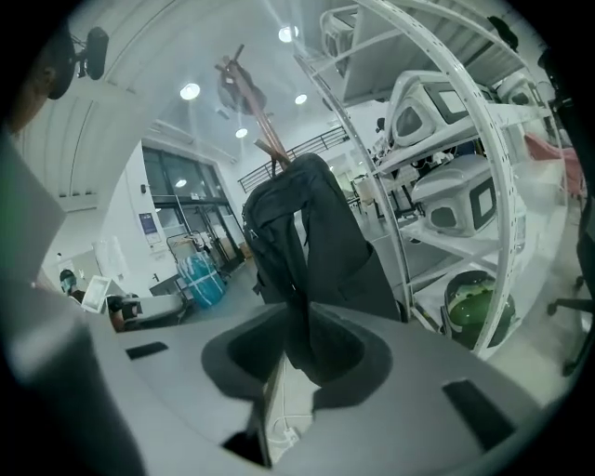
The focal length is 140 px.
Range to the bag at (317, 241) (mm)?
229 millimetres
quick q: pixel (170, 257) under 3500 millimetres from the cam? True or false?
true
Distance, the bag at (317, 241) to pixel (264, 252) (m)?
0.160 metres
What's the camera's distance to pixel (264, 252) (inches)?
13.3 inches
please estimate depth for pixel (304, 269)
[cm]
33.1 centimetres
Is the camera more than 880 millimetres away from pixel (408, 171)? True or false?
true
